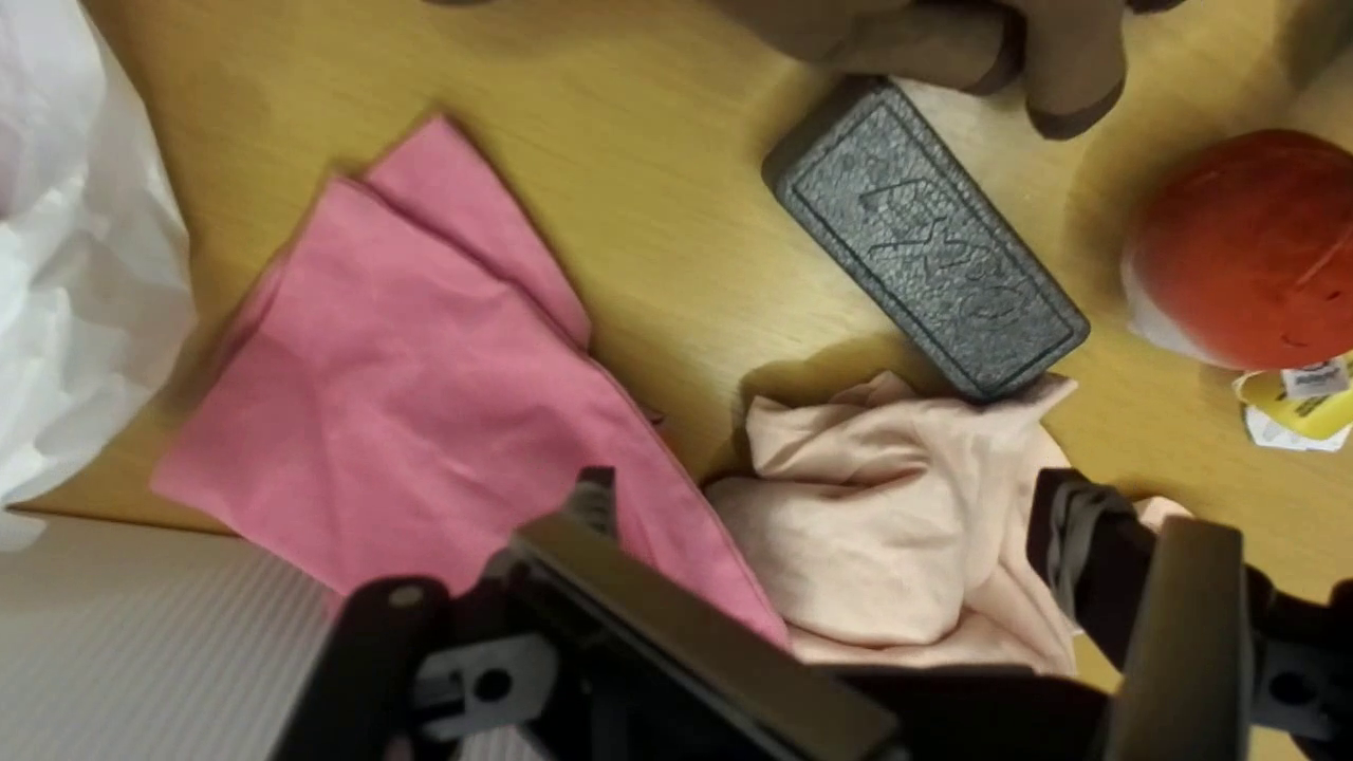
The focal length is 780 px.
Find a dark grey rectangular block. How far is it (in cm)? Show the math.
Location: (871, 183)
Edge pixels: (867, 291), (984, 196)
Size in the image = sqrt((984 - 867)**2 + (291 - 196)**2) = 151 px
Physical size ~ 4.8 cm
Depth = focal length * physical size / size in the image = 780 * 4.8 / 151 = 24.8 cm
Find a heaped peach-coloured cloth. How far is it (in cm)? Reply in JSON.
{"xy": [875, 519], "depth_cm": 29.9}
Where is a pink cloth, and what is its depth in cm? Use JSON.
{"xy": [396, 429], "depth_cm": 29.7}
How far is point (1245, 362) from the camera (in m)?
0.255
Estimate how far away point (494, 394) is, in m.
0.294
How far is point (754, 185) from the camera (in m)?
0.280
